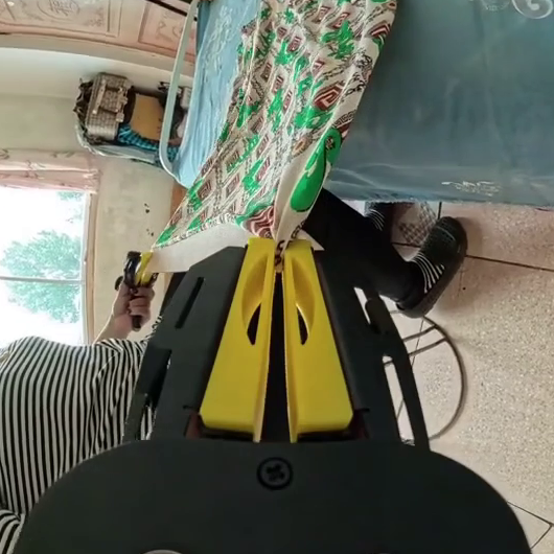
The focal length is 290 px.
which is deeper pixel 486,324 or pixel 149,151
pixel 149,151
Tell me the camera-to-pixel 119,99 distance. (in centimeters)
193 centimeters
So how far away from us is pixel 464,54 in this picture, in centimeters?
18 centimeters
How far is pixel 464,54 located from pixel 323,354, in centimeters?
28 centimeters
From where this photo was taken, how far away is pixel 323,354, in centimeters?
8 centimeters
